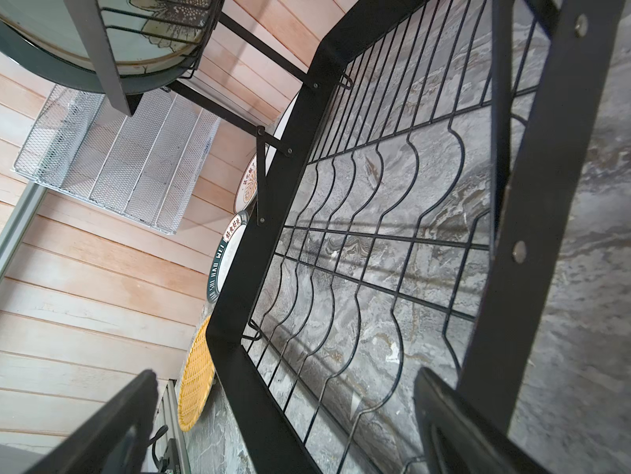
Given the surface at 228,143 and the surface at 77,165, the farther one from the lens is the surface at 228,143.
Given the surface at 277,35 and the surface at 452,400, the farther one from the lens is the surface at 277,35.
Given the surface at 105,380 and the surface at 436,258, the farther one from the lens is the surface at 105,380.
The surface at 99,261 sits 59.2 cm from the camera.
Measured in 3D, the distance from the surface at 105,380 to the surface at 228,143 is 67.2 cm.
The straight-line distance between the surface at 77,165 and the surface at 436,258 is 70.9 cm.
